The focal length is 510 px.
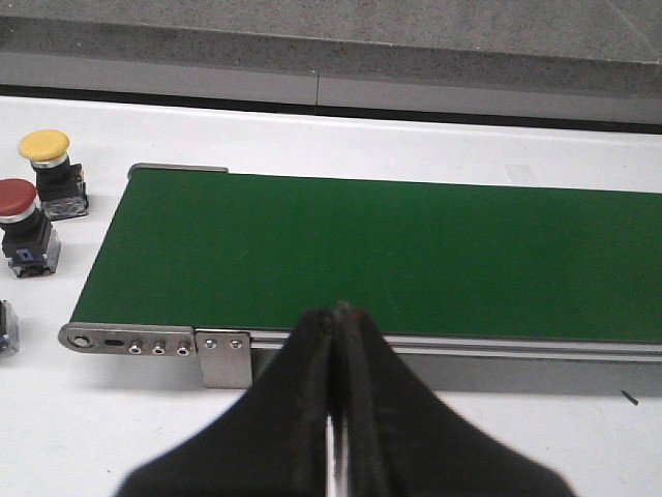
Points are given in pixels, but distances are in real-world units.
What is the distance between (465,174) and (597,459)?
30.0 cm

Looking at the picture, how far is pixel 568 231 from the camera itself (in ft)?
1.303

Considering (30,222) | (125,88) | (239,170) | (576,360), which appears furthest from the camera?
(125,88)

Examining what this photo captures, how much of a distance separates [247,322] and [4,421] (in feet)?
0.574

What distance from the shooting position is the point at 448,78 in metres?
0.574

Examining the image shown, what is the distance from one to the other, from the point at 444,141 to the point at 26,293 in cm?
44.4

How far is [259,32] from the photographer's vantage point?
21.12 inches

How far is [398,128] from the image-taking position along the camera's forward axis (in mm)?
604

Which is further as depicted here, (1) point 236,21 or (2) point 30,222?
(1) point 236,21

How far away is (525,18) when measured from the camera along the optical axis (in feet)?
2.029

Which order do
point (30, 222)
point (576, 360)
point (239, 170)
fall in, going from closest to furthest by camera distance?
point (576, 360) < point (30, 222) < point (239, 170)

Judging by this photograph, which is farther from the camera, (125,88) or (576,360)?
(125,88)

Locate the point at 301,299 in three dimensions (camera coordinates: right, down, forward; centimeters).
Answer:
(-2.0, 4.9, 33.5)

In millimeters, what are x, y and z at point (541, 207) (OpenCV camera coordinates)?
(171, -15, 416)

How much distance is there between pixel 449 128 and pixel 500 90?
70 mm

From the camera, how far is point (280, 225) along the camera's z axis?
382 millimetres

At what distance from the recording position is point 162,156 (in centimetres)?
53.4

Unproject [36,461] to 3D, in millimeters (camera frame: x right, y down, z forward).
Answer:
(-184, 147, 318)

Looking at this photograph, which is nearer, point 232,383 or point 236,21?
point 232,383

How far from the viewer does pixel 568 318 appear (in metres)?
0.338

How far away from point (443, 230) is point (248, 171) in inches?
9.06

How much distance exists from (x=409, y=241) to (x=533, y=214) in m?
0.110

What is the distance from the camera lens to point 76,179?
44.4cm
